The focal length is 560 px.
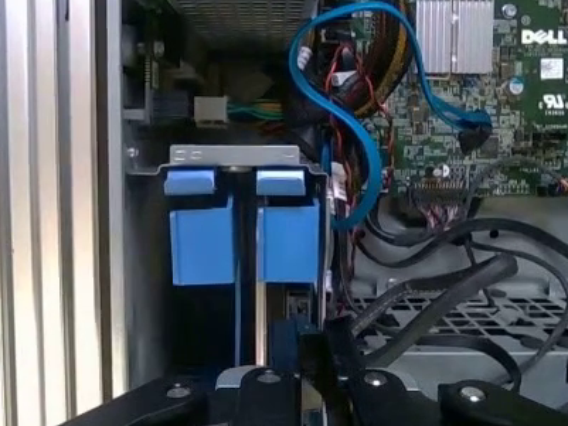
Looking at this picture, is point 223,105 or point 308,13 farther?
point 223,105

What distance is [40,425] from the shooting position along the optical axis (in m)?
0.356

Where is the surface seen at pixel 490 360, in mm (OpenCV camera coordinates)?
(94, 67, 263)

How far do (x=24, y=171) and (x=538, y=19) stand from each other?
31.8 cm

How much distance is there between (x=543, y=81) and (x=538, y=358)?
0.522 ft

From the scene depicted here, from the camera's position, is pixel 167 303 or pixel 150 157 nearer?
pixel 150 157

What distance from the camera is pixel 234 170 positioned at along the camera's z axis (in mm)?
196

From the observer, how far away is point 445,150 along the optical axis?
0.328 meters

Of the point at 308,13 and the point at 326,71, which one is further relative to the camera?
the point at 326,71

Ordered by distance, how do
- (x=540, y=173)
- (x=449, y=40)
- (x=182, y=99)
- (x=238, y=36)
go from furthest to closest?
(x=540, y=173), (x=449, y=40), (x=238, y=36), (x=182, y=99)

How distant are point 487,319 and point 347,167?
0.113 m

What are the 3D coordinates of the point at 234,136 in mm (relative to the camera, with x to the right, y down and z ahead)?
(-24, -37, 265)

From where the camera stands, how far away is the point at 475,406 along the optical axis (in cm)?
10.4

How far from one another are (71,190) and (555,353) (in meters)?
0.276

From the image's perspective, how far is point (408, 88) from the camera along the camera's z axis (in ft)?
1.056

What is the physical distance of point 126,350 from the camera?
0.190 metres

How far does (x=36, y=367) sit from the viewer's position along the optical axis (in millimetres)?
352

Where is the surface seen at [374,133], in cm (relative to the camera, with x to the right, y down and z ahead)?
(5.2, -4.6, 32.4)

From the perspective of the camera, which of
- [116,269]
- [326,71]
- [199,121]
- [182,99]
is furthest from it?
[326,71]

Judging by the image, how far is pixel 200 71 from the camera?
26.5 centimetres

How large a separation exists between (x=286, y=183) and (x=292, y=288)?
1.54 inches

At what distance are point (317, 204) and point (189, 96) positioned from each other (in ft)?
0.207

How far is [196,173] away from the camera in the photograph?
18.7 centimetres
